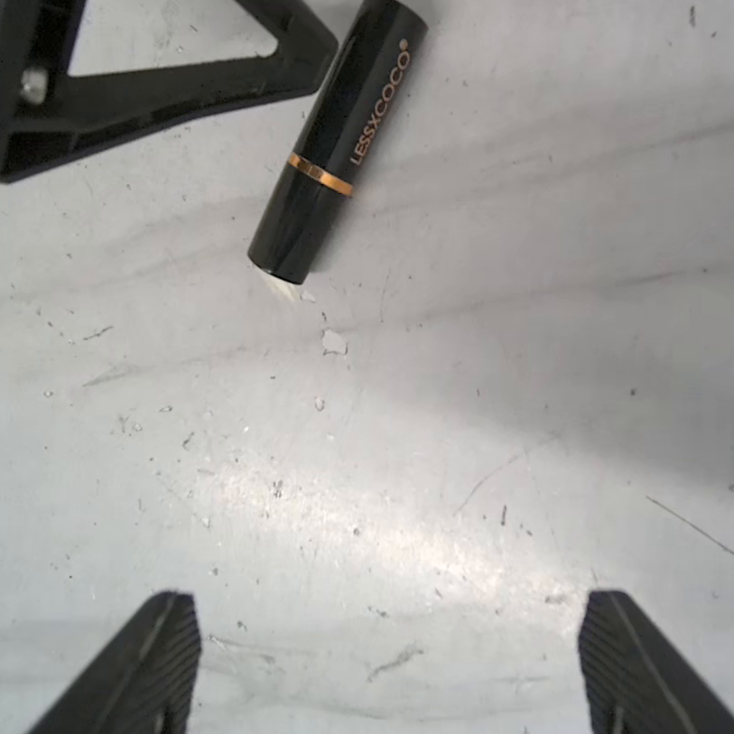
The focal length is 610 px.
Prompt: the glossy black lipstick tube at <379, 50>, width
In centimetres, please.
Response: about 2 cm

